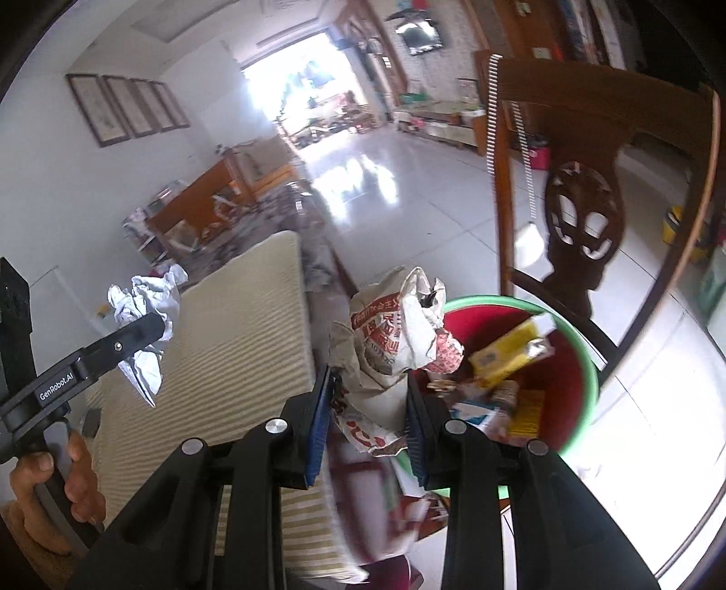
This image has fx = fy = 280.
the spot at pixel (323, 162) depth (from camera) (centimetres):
368.7
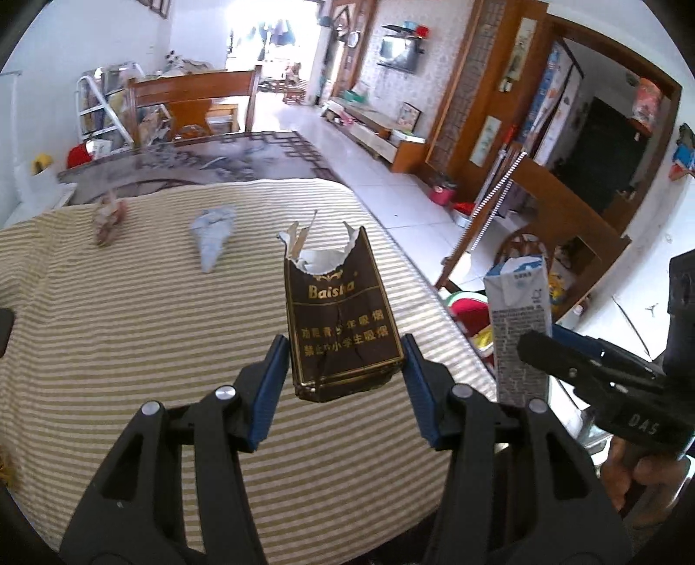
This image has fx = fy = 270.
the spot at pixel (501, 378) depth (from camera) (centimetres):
13.4
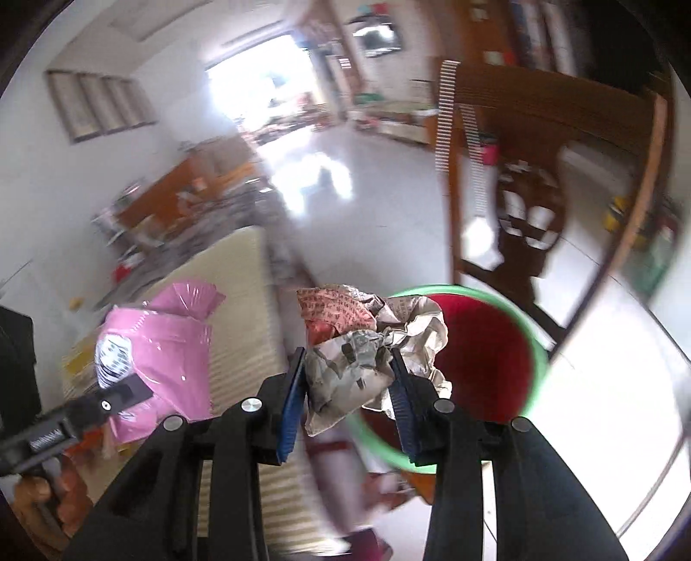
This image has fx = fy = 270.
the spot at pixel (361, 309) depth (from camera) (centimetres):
13.8
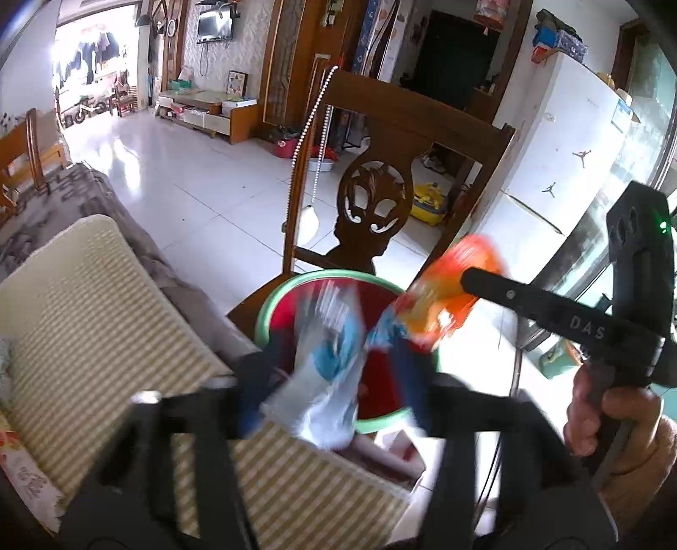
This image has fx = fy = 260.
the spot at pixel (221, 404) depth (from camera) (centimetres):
6.7
